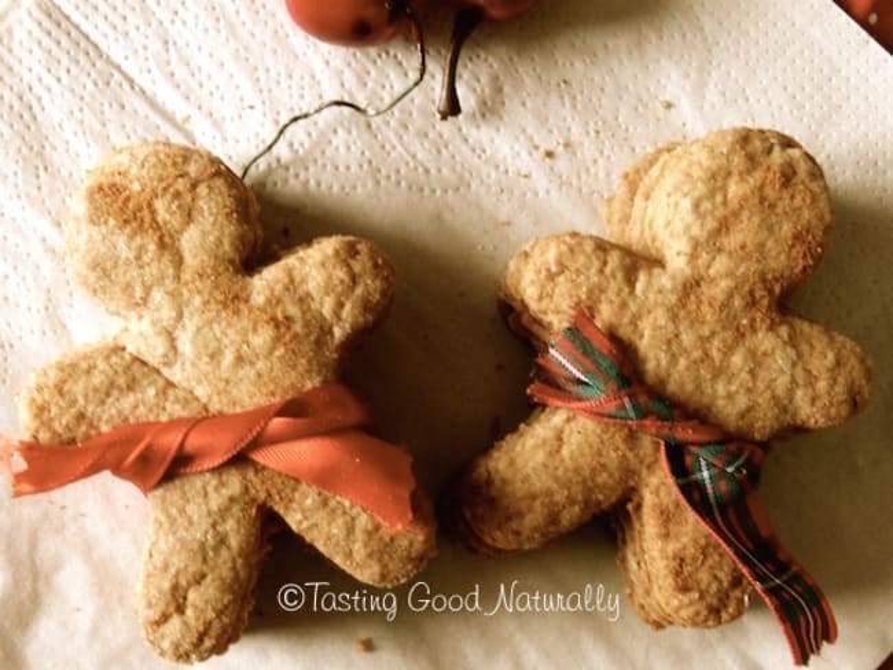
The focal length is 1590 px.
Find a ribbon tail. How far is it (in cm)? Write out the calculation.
Position in the image: (756, 551)
Edge pixels: (665, 444), (824, 641)
Apparent size = √((824 - 665)² + (641 - 444)²) = 253 px
True size ≈ 4.2 cm
Depth = focal length × true size / apparent size = 1590 × 4.2 / 253 = 26.4 cm
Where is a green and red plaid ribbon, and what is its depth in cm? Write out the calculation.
Position in the image: (693, 471)
Edge pixels: (561, 331), (835, 636)
Apparent size = √((835 - 561)² + (636 - 331)²) = 410 px
True size ≈ 6.8 cm
Depth = focal length × true size / apparent size = 1590 × 6.8 / 410 = 26.4 cm
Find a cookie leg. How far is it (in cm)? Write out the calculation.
Position in the image: (199, 563)
Edge pixels: (180, 661), (220, 468)
Apparent size = √((220 - 180)² + (661 - 468)²) = 197 px
True size ≈ 3.2 cm
Depth = focal length × true size / apparent size = 1590 × 3.2 / 197 = 25.8 cm
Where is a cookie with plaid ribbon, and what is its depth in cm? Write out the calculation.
Position in the image: (675, 379)
Edge pixels: (638, 610), (724, 132)
Apparent size = √((724 - 638)² + (610 - 132)²) = 486 px
True size ≈ 8.1 cm
Depth = focal length × true size / apparent size = 1590 × 8.1 / 486 = 26.5 cm
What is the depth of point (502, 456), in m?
0.268
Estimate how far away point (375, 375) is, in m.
0.286
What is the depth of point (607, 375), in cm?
25.8
